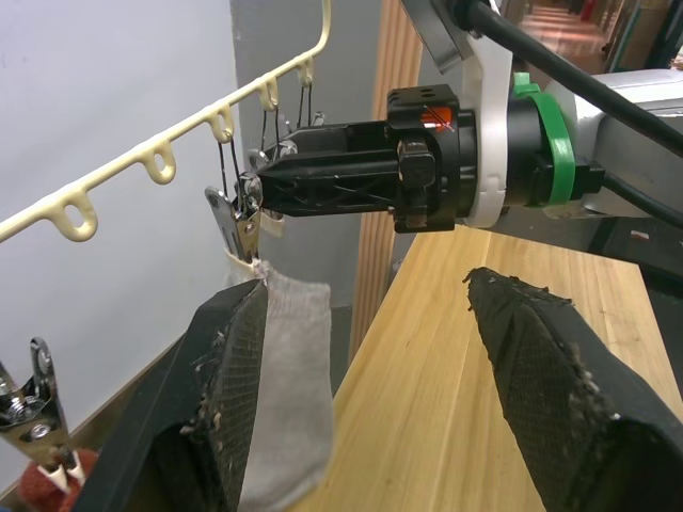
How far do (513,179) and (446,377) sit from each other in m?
0.28

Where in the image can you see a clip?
[240,218]

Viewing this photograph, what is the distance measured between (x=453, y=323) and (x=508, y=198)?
0.29 m

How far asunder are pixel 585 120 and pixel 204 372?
0.518ft

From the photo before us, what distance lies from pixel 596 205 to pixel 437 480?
24.4 cm

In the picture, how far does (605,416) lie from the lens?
0.06 meters

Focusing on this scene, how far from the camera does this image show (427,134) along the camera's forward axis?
15.4cm

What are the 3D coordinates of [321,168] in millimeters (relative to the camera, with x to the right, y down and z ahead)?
(-7, -34, 156)

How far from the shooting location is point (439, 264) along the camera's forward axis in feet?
1.72

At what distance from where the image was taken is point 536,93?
15.9 centimetres

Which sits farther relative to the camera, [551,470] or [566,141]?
[566,141]

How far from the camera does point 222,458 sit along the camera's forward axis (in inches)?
2.51

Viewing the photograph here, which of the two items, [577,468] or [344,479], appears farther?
[344,479]

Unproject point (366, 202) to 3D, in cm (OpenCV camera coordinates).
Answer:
(1.0, -2.2, 16.1)

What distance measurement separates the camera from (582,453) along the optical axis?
61 millimetres

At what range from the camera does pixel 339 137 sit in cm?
17.8

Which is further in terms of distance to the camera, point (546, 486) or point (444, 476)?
point (444, 476)

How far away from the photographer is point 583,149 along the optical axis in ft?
0.52
